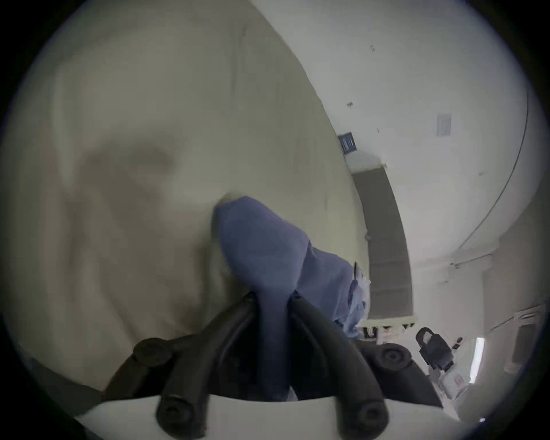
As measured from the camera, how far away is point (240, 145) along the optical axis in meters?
0.127

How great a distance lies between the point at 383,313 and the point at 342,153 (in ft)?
3.272

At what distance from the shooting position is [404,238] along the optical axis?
813 mm

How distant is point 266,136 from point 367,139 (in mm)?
1272

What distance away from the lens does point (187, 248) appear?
83 mm

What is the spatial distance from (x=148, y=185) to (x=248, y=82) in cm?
17.0

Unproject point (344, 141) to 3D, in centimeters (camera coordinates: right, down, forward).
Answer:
(54.3, -62.3, 110.8)

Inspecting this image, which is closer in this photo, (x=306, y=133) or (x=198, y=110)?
(x=198, y=110)

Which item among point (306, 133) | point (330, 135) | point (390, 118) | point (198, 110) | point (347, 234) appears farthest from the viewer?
point (390, 118)

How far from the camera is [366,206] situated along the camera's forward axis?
3.486 feet

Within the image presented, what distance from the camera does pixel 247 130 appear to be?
13.8cm

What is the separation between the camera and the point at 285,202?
182mm

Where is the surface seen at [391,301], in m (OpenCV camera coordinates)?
(0.646, 0.449, 0.682)

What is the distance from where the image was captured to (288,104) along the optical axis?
252mm

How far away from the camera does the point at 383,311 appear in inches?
26.60

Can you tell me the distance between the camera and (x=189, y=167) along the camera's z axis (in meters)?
0.087

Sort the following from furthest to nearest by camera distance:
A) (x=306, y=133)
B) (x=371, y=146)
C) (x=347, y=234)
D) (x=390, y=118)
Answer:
(x=371, y=146) → (x=390, y=118) → (x=347, y=234) → (x=306, y=133)

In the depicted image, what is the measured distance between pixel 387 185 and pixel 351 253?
852 mm

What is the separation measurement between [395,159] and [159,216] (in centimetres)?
164.2

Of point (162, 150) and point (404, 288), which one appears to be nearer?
point (162, 150)

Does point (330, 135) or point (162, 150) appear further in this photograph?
point (330, 135)

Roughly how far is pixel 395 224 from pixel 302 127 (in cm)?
97.3

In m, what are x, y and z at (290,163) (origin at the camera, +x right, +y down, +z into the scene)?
(0.021, -0.077, 0.209)
